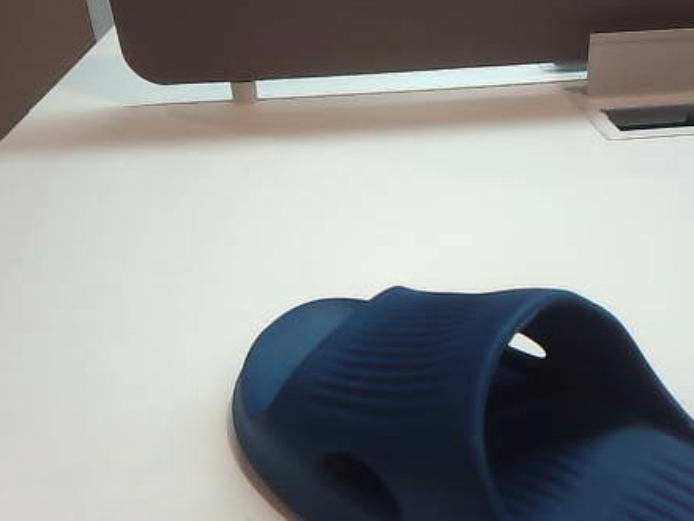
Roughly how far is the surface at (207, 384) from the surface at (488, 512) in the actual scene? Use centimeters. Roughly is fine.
about 17 centimeters
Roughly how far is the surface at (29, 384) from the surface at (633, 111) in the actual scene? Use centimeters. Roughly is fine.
about 52 centimeters
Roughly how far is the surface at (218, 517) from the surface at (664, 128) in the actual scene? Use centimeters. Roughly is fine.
about 48 centimeters
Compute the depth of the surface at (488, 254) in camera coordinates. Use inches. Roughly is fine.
about 17 inches
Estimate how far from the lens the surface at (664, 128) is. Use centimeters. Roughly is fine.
about 58 centimeters
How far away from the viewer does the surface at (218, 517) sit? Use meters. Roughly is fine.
about 0.27 meters
